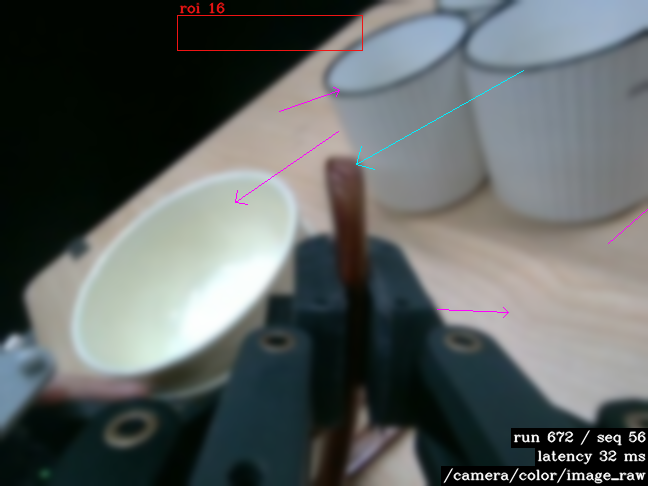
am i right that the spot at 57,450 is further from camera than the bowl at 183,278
No
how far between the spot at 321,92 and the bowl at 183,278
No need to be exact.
About 32 centimetres
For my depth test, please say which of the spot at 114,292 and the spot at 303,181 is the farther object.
The spot at 303,181
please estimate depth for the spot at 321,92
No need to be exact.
About 50 centimetres
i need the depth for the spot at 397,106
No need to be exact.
About 23 centimetres
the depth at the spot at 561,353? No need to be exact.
About 19 centimetres
